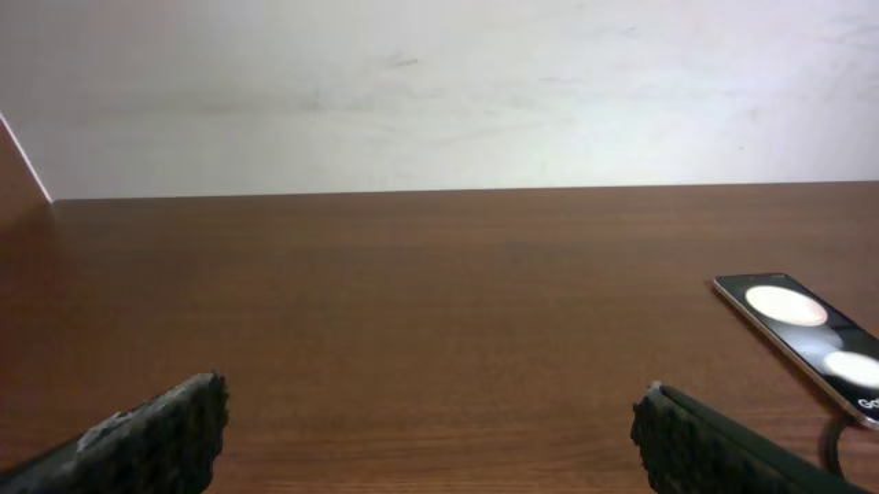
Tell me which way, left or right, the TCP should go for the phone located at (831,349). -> Right, I think.
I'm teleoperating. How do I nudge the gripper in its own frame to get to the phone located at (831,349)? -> It's 28.9 cm right, 13.8 cm down and 19.0 cm forward in the gripper's frame.
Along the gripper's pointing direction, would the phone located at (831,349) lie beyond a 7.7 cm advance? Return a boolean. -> true
